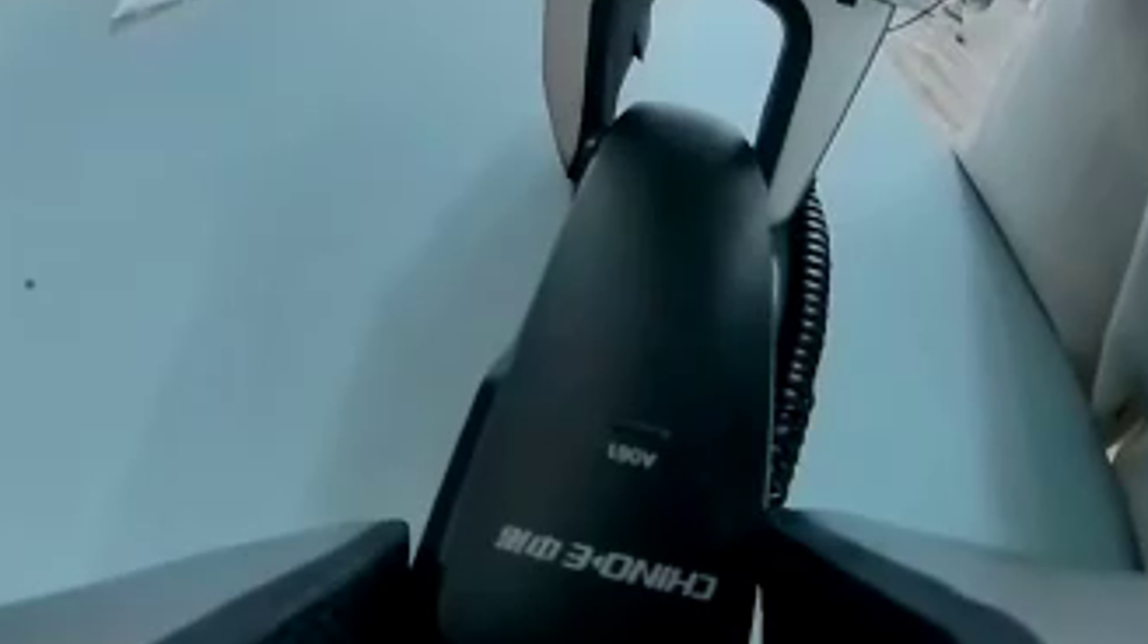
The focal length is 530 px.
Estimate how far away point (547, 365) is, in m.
0.10
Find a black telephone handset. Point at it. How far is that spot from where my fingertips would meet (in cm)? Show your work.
Where the fingertips would meet: at (614, 500), depth ≈ 11.0 cm
Black telephone handset: at (638, 379), depth ≈ 10.5 cm
Forward = object depth - fingertip depth = 10.5 - 11.0 = -0.5 cm
Right of the fingertips ≈ 0.4 cm
Down from the fingertips ≈ -2.9 cm
Distance = sqrt(forward^2 + right^2 + down^2) = sqrt((-0.5)^2 + 0.4^2 + (-2.9)^2) = 3.0 cm
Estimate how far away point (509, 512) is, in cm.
8.7
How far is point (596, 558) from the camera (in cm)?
8.4
